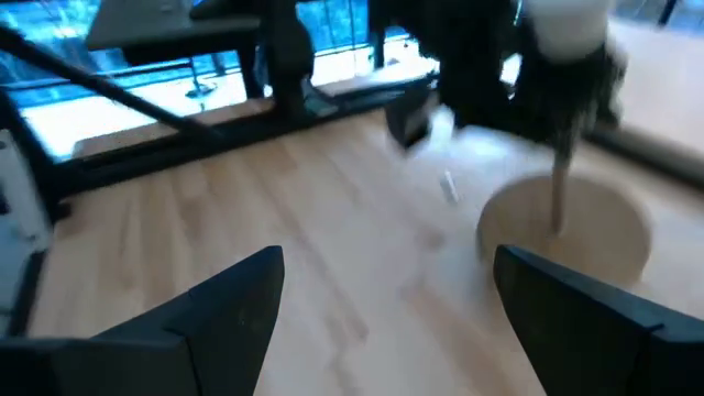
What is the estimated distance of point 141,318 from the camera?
0.064 metres

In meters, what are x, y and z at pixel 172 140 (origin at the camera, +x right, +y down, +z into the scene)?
(-0.303, -0.096, 0.578)

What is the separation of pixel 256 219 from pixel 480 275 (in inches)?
10.51

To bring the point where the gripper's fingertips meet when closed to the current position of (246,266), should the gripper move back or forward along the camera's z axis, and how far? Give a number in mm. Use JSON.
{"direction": "back", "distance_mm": 21}

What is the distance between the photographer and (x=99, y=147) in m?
0.595

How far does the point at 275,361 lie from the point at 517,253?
25.7 centimetres

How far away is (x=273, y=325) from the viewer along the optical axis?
96 mm

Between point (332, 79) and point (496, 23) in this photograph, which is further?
point (332, 79)

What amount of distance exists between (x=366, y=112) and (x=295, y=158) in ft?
0.632

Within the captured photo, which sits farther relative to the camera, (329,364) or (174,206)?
(174,206)

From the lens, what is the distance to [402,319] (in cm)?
32.0

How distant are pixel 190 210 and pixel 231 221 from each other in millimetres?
66

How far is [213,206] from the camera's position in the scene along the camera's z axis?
468 mm

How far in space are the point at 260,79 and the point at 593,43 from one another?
472mm

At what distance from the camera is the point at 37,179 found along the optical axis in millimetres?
461

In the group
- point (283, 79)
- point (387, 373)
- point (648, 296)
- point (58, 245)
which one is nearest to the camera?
point (387, 373)

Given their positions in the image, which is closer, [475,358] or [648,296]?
[475,358]

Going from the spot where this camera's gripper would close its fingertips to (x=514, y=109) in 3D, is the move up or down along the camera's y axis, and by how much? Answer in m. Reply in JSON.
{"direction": "up", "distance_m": 0.078}

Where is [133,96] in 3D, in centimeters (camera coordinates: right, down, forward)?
(-30.3, -13.9, 47.6)

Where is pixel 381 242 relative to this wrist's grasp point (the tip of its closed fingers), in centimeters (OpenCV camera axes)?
(1.5, 3.0, 28.8)

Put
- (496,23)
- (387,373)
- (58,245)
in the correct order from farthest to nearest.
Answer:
(58,245) > (387,373) > (496,23)

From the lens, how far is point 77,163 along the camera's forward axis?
1.737ft

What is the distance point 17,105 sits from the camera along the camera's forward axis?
43.0cm

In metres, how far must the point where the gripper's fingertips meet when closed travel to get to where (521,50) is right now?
0.217

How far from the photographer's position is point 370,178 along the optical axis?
49.8 centimetres

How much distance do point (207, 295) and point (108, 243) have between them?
442 millimetres

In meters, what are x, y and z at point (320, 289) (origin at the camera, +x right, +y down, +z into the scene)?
(-0.037, 0.089, 0.351)
